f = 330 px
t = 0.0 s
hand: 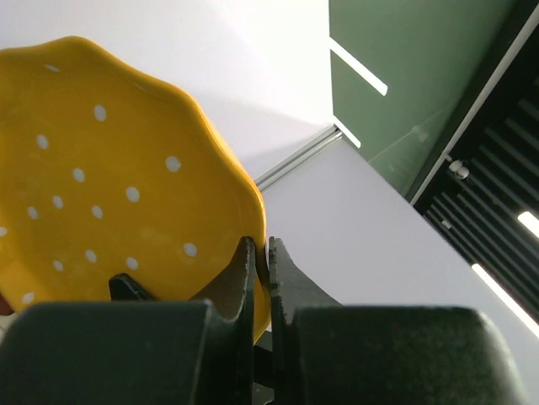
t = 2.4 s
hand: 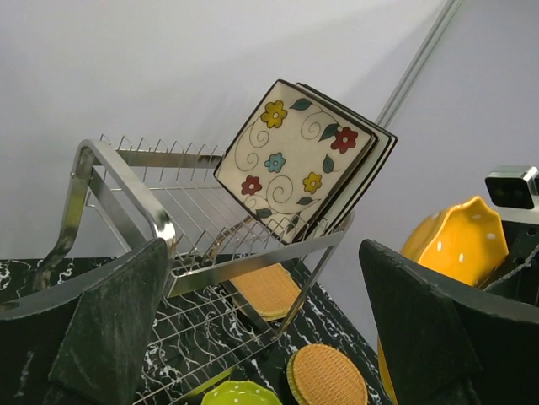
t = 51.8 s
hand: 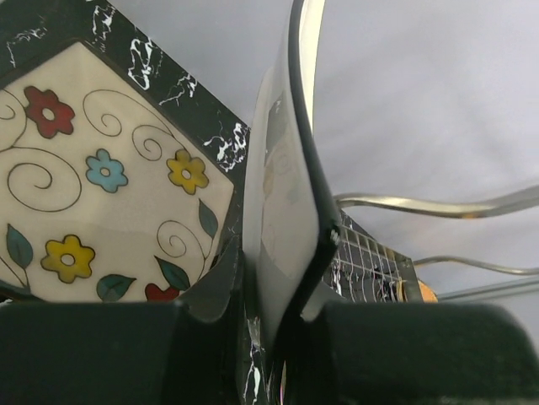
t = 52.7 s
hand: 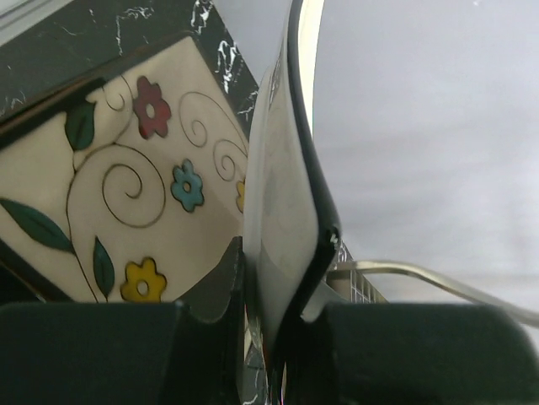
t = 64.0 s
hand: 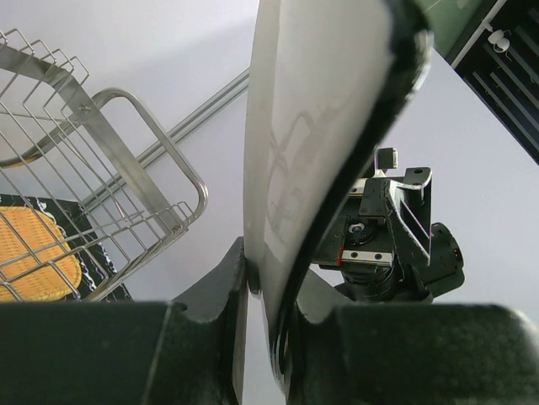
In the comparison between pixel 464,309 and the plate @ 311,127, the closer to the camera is pixel 464,309.
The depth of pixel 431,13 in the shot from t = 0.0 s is one hundred eight centimetres.
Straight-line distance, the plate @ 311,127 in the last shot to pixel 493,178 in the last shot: seventy-seven centimetres.
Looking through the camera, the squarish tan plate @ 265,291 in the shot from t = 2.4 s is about ninety centimetres away.
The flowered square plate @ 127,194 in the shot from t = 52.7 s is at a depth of nineteen centimetres.
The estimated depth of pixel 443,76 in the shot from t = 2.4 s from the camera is eighty-seven centimetres.
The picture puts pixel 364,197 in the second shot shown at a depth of one hundred two centimetres.
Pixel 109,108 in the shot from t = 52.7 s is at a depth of eighteen centimetres.
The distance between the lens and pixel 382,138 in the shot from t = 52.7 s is forty-three centimetres.
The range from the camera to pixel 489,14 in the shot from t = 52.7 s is thirty centimetres.
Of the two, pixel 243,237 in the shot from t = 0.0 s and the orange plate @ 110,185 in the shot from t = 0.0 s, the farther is the orange plate @ 110,185 in the shot from t = 0.0 s.
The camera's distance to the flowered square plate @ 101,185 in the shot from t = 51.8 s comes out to twenty-six centimetres.
